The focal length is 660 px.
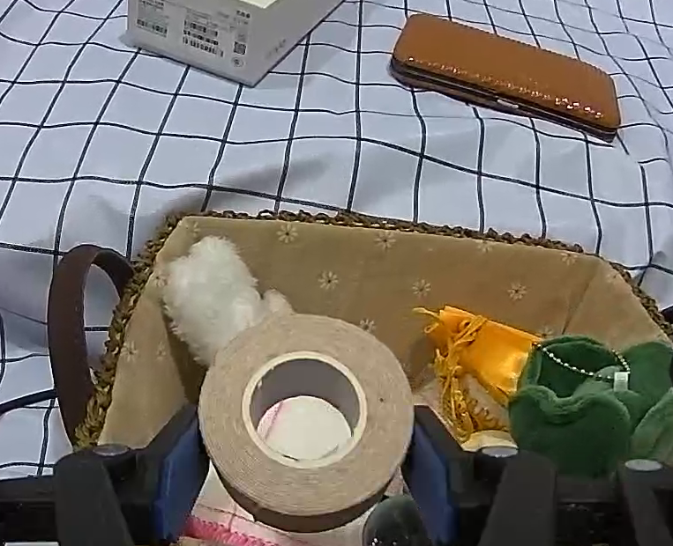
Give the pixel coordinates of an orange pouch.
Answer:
(482, 346)

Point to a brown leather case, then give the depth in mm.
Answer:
(508, 77), 393 mm

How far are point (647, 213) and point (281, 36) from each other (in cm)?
24.3

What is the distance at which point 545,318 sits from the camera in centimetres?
33.6

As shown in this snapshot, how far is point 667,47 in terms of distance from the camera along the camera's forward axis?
514mm

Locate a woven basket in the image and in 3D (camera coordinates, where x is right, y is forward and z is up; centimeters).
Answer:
(376, 240), at (1.9, 31.8, 1.6)

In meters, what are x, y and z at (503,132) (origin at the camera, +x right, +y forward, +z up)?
(0.096, 0.363, 0.080)

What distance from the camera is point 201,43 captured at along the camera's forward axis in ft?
1.205

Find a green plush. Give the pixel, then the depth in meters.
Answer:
(579, 408), 0.213 meters

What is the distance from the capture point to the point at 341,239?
31.7 centimetres

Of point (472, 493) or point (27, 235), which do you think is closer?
point (472, 493)

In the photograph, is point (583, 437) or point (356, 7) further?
point (356, 7)

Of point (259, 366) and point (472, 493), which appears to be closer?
point (472, 493)

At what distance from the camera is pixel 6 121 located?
0.333 meters

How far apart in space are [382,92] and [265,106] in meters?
0.075

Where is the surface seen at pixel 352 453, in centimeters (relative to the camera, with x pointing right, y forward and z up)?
(0.3, 13.1, -3.7)

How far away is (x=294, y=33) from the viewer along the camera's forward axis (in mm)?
401

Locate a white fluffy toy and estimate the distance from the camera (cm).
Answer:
[208,298], 26.9 cm

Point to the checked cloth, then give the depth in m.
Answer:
(41, 135), 0.326 m

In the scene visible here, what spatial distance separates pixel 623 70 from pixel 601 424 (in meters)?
0.362

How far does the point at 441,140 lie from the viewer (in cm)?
35.0

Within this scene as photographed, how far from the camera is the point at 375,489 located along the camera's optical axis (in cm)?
12.6
